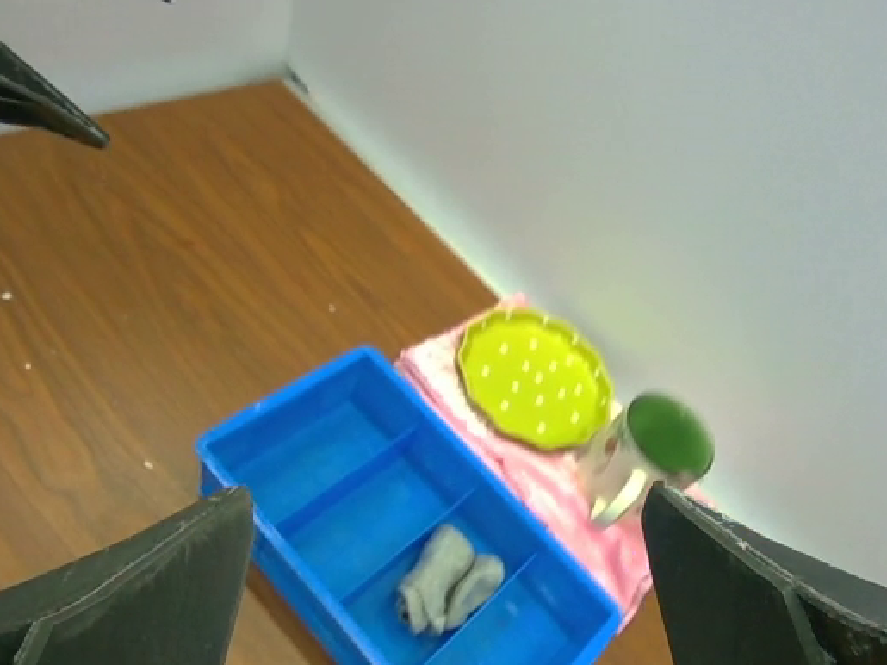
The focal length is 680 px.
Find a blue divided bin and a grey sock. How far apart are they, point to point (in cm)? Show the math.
Blue divided bin: pixel (353, 471), depth ~ 62.8 cm
Grey sock: pixel (483, 579), depth ~ 60.0 cm
Difference in the image plane ~ 15.1 cm
Depth difference = 62.8 - 60.0 = 2.8 cm
Distance = sqrt(difference in the image plane**2 + depth difference**2) = sqrt(15.1**2 + 2.8**2) = 15.4 cm
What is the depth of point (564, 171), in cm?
76.2
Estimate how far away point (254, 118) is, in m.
0.917
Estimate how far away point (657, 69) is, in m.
0.641
